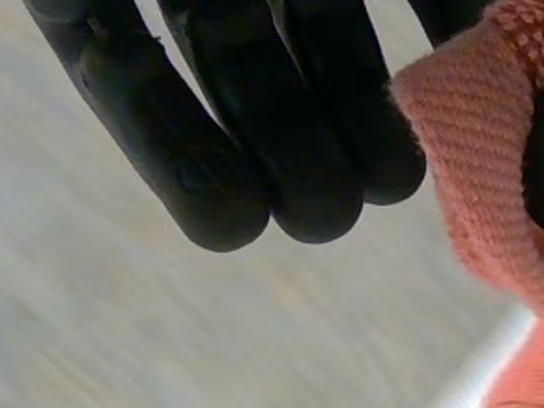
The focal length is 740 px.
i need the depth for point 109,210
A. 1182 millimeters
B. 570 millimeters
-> B
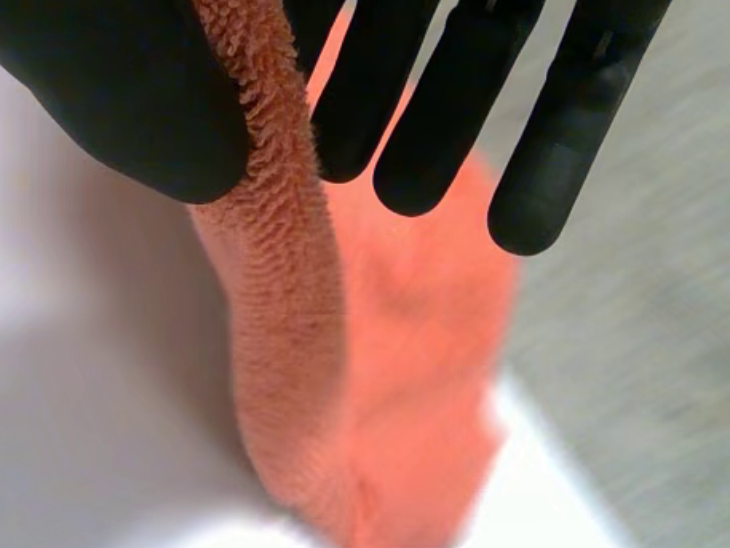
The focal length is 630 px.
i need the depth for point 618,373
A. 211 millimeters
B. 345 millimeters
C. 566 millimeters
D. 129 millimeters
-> C
